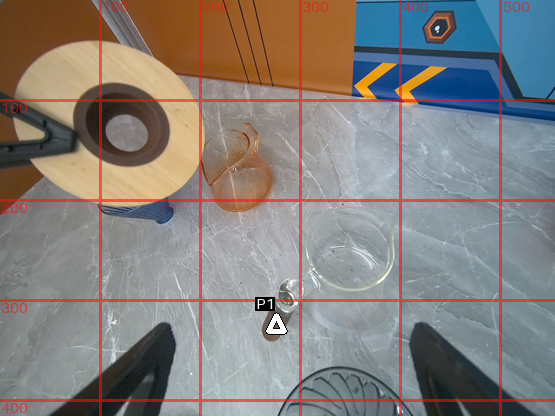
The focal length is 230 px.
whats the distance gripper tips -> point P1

About 13.5 cm.

